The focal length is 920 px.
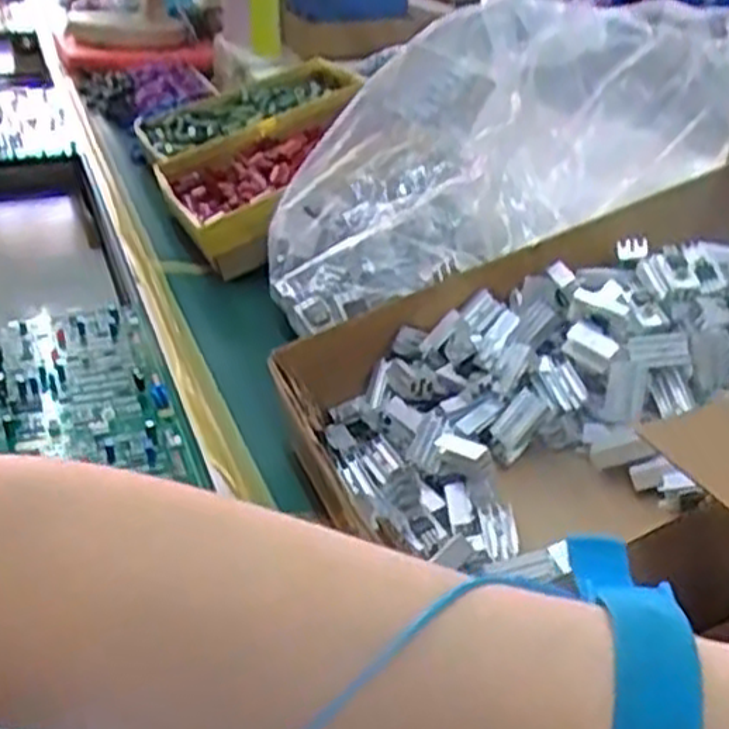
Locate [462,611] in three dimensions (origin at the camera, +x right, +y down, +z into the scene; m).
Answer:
(0.023, 0.059, 0.218)

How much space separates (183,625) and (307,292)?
0.448 m

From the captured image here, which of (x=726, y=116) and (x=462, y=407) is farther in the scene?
(x=726, y=116)

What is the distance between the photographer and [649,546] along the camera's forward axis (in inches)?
13.75

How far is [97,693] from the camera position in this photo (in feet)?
0.724

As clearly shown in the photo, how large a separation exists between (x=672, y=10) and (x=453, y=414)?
35.7 centimetres

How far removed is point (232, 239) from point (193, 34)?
113.9 centimetres

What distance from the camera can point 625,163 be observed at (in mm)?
667

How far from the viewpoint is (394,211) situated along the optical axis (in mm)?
670

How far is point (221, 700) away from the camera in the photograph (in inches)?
9.08

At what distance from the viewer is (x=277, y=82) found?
1102 mm

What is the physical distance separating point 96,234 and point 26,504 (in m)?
1.026

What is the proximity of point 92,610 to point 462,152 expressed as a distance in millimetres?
529

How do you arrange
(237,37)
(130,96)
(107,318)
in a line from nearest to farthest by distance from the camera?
(107,318), (130,96), (237,37)

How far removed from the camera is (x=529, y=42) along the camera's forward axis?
62.1cm

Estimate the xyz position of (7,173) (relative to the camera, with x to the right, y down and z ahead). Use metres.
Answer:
(-0.542, -0.290, 1.419)

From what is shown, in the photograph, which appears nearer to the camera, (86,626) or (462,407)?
(86,626)

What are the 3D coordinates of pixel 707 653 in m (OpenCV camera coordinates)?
(0.082, 0.069, 0.218)

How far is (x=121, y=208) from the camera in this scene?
1.030 m

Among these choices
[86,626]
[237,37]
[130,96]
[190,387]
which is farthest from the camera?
[237,37]

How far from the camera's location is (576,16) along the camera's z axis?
2.003 feet

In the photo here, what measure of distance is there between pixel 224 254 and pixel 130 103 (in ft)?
2.172

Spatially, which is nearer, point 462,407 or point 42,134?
point 462,407
